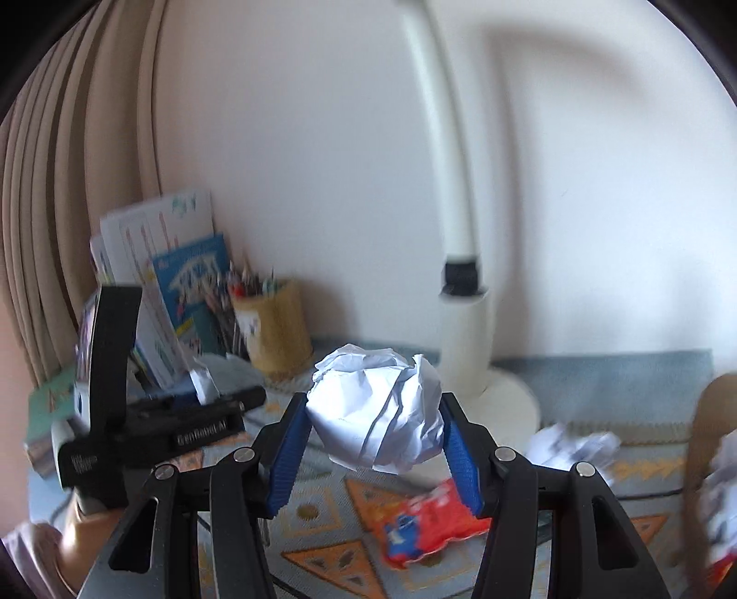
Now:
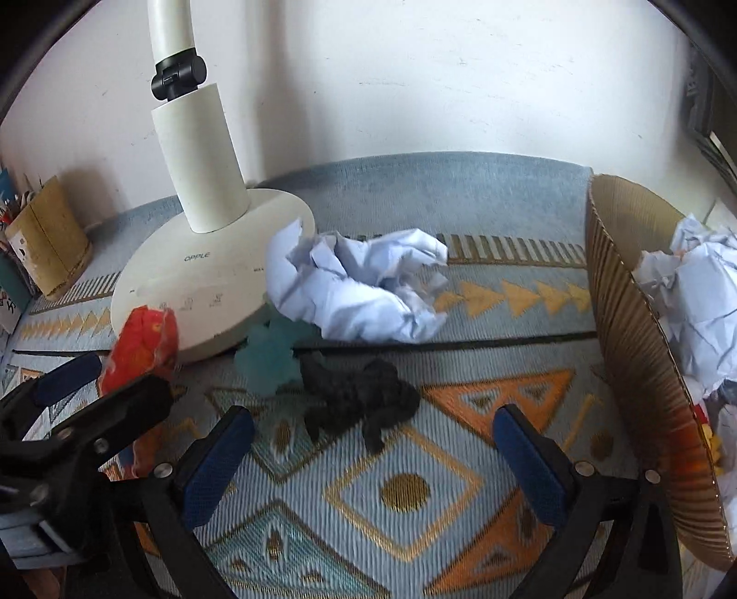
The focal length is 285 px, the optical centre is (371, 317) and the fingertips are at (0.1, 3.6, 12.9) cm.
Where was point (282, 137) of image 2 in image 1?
[512, 330]
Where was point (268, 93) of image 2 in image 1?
[507, 294]
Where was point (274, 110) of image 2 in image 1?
[509, 308]
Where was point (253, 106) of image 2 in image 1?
[495, 302]
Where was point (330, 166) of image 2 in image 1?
[541, 359]
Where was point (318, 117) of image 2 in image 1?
[538, 319]
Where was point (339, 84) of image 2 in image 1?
[555, 298]
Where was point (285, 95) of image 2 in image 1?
[519, 298]
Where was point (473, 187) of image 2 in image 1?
[632, 382]
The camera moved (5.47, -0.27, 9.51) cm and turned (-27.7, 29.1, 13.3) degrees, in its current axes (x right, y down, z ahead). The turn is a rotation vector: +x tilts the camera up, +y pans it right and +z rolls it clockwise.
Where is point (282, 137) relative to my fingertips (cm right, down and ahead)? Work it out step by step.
Match in image 1: (512, 330)
Lens distortion: too large to triangulate
Depth by eye ~ 18.1 cm
Right of the camera ~ -6.9 cm
Down from the camera ~ -13.9 cm
Offset = (right, down, depth) - fingertips = (-6.9, -13.9, 18.1) - (0.1, 3.6, 12.9) = (-7.0, -17.5, 5.2) cm
Between the fingers? no
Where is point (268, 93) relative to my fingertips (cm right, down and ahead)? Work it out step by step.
Match in image 1: (507, 294)
Lens distortion: too large to triangulate
Depth by eye ~ 15.0 cm
Right of the camera ~ -7.5 cm
Down from the camera ~ -16.4 cm
Offset = (right, down, depth) - fingertips = (-7.5, -16.4, 15.0) - (0.1, 3.6, 12.9) = (-7.6, -20.0, 2.1) cm
Between the fingers? no
